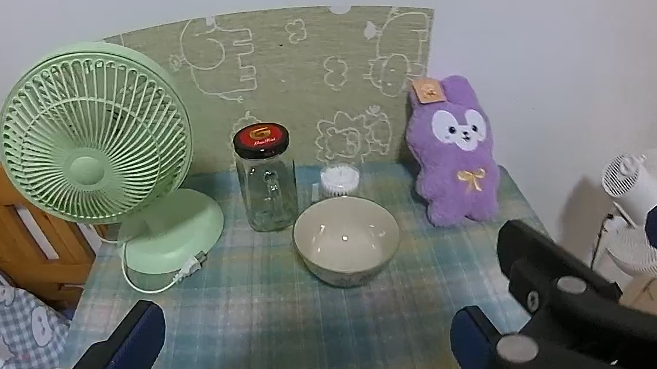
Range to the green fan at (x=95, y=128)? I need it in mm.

I'd estimate 276 millimetres.

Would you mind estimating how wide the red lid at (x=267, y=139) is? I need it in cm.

About 7 centimetres.

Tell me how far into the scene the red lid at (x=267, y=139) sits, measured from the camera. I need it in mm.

It's 448 millimetres away.

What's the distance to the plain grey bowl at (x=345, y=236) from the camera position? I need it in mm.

Roughly 458 millimetres from the viewpoint.

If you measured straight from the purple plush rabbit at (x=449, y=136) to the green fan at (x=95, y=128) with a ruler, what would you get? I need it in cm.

It comes to 44 centimetres.

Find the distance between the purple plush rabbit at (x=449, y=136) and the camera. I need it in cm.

It's about 48 centimetres away.

